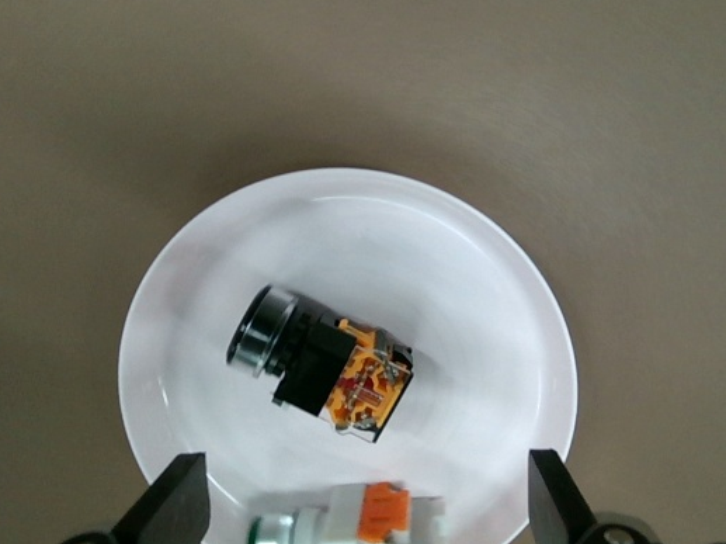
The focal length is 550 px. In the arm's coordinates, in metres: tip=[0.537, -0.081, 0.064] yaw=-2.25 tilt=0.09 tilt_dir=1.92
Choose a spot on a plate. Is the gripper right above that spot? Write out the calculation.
Plate: at (513, 304)
Spot straight below the gripper: (378, 402)
Offset right in the image ≈ 0.054 m
Offset up in the image ≈ 0.031 m
Image right, in the arm's axes = (cos(yaw), sin(yaw)) = (cos(-2.25), sin(-2.25)) = (-0.628, -0.778)
Image up, in the arm's axes = (-sin(yaw), cos(yaw)) = (0.778, -0.628)
Move = offset right * image right + offset up * image up = 0.054 * (-0.628, -0.778) + 0.031 * (0.778, -0.628) = (-0.010, -0.061) m
Goal = tip + move = (0.537, -0.081) + (-0.010, -0.061) = (0.527, -0.142) m
Length of the move = sqrt((-0.010)^2 + (-0.061)^2) = 0.062 m
Lined up (within 0.02 m)? 0.062 >= 0.02, so no
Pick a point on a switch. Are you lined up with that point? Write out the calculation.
Switch: at (323, 368)
Spot straight below the gripper: (378, 402)
Offset right in the image ≈ -0.019 m
Offset up in the image ≈ 0.014 m
Image right, in the arm's axes = (cos(yaw), sin(yaw)) = (cos(-2.25), sin(-2.25)) = (-0.628, -0.778)
Image up, in the arm's axes = (-sin(yaw), cos(yaw)) = (0.778, -0.628)
Move = offset right * image right + offset up * image up = -0.019 * (-0.628, -0.778) + 0.014 * (0.778, -0.628) = (0.023, 0.006) m
Goal = tip + move = (0.537, -0.081) + (0.023, 0.006) = (0.560, -0.075) m
Length of the move = sqrt(0.023^2 + 0.006^2) = 0.024 m
Lined up (within 0.02 m)? 0.024 >= 0.02, so no
